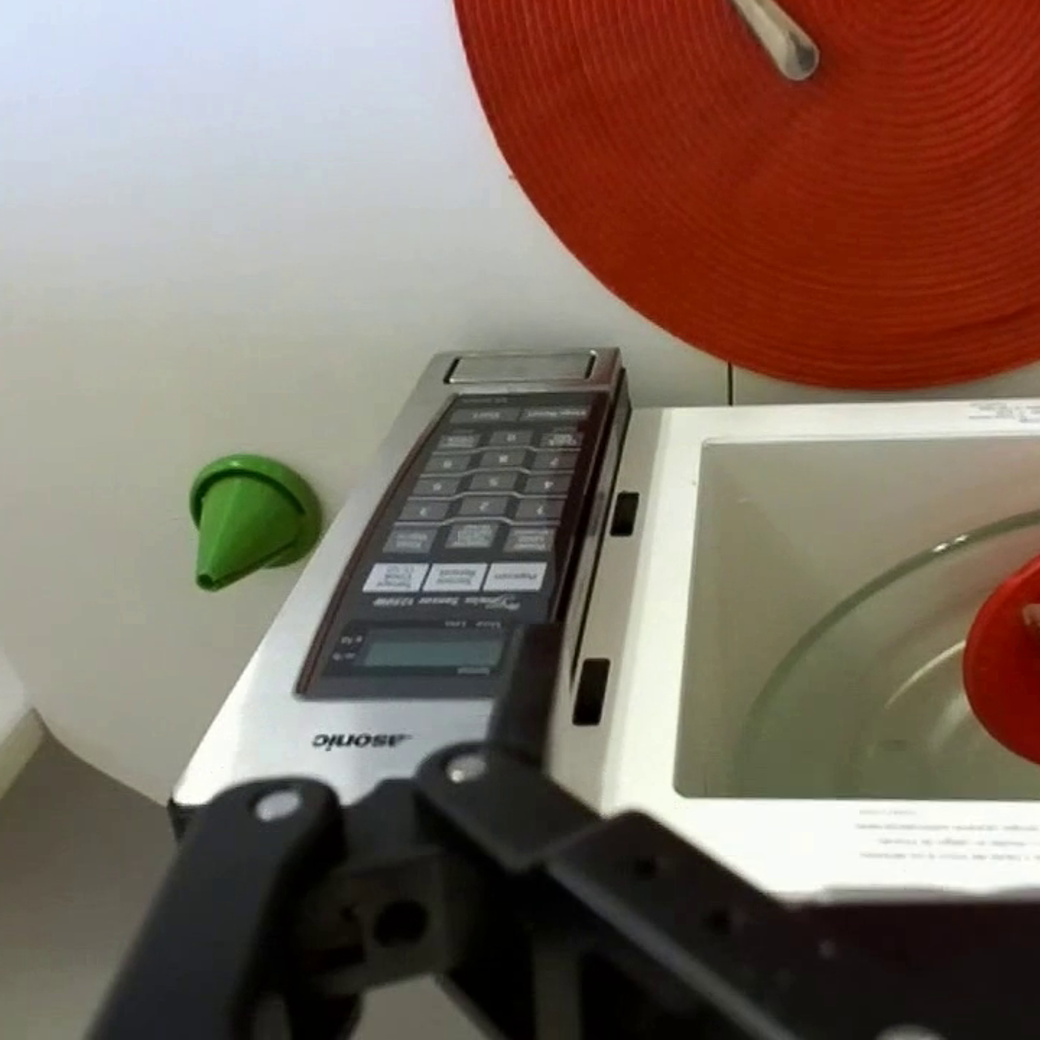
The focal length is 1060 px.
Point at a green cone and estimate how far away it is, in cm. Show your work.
Location: (249, 526)
Edge pixels: (251, 454), (261, 569)
Size in pixels = sqrt((261 - 251)^2 + (569 - 454)^2) = 115 px
Real size ≈ 6.2 cm
Distance = focal length * real size / size in pixels = 1060 * 6.2 / 115 = 57.1 cm
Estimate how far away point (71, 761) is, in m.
0.847
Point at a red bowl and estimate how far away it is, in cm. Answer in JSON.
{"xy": [1026, 709], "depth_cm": 47.4}
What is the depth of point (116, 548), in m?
0.607
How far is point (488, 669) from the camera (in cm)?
30.2
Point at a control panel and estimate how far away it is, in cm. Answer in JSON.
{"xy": [477, 503], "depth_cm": 38.0}
